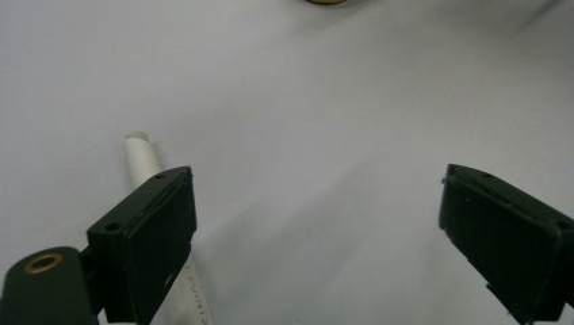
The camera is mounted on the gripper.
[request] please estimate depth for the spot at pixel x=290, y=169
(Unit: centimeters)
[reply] 14.4
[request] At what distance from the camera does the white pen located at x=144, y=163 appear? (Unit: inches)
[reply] 5.0
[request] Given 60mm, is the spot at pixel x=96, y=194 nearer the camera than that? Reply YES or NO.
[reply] NO
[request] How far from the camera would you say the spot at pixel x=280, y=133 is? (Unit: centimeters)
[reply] 15.5
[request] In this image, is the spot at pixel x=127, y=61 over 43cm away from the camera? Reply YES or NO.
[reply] NO
